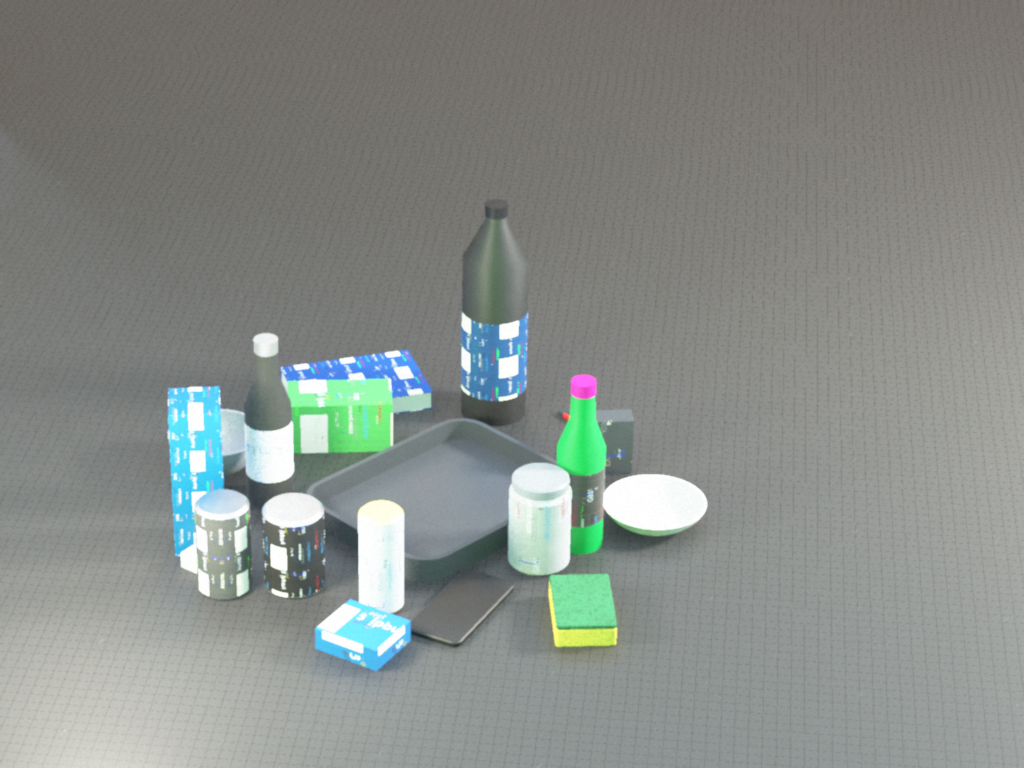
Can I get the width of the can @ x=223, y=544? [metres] 0.06m
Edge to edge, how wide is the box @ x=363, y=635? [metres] 0.10m
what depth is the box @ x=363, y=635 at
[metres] 3.14m
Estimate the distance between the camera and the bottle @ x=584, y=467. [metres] 3.29m
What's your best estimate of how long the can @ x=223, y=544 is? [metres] 0.13m
